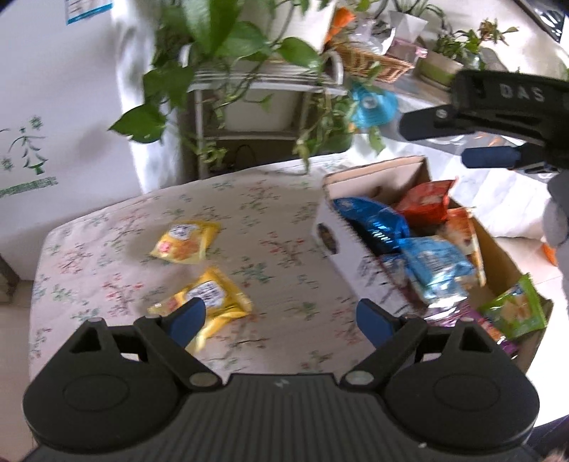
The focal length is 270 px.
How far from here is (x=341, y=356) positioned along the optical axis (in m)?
0.233

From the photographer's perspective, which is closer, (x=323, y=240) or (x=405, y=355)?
(x=405, y=355)

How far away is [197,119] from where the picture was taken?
1.743 ft

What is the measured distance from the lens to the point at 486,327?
0.199m

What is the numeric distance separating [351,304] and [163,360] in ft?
0.779

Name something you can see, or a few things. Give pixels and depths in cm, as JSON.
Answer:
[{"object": "floral table", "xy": [278, 220], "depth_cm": 35.2}, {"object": "cardboard box", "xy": [494, 248], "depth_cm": 27.1}]

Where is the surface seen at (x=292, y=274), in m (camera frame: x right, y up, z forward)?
(0.012, -0.039, 0.294)

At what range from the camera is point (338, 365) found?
226mm

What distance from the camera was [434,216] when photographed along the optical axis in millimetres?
274

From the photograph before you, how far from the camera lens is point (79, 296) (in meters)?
0.240

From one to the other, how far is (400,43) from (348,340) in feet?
2.394

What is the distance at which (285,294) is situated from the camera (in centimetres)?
27.5

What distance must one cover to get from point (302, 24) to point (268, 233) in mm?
289

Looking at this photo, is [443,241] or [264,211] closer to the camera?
[443,241]

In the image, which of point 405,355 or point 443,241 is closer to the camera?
point 405,355

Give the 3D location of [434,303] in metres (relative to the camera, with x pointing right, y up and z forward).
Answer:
(0.139, -0.058, 0.207)

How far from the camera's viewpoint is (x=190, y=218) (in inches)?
13.48

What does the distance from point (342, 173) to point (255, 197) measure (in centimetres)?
14.8
